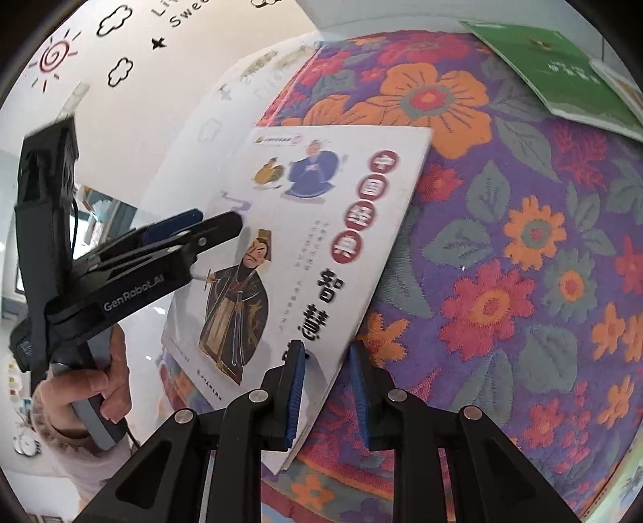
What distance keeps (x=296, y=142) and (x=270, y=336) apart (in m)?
0.15

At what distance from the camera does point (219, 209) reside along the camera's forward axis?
0.20m

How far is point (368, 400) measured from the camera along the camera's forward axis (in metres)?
0.08

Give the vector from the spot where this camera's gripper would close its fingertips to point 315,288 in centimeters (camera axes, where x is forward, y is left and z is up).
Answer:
(0.9, 0.5, 3.5)

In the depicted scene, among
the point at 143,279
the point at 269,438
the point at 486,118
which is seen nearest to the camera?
the point at 269,438

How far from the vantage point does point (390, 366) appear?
0.12 m

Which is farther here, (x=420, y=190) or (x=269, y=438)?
(x=420, y=190)

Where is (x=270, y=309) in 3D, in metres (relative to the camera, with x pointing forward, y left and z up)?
(0.149, 0.032, -0.015)

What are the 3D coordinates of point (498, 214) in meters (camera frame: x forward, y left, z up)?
(0.104, -0.094, 0.037)

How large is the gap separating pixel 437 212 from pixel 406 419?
0.10m

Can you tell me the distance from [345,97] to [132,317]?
41.5 cm

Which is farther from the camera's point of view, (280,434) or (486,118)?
(486,118)

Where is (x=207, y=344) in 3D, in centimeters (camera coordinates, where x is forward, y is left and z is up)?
(17.5, 9.0, -4.7)

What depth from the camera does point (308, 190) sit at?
155mm

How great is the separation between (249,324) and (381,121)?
16.8cm

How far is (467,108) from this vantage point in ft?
0.39

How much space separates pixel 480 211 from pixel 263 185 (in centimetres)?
15.0

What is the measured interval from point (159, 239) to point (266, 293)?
10.6 cm

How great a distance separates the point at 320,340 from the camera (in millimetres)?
130

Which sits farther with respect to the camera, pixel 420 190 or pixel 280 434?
pixel 420 190

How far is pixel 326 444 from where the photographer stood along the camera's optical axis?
0.12 meters

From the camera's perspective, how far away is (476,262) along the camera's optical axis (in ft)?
0.35

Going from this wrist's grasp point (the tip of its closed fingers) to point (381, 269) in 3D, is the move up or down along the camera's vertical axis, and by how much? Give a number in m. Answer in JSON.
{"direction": "up", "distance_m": 0.044}

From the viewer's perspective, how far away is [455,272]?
110 mm

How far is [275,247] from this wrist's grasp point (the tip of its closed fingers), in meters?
0.07

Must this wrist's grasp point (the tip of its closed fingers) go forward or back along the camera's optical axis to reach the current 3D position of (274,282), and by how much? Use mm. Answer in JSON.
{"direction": "forward", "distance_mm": 22}

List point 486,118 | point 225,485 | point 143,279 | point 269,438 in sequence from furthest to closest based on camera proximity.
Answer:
point 486,118 > point 143,279 > point 269,438 > point 225,485
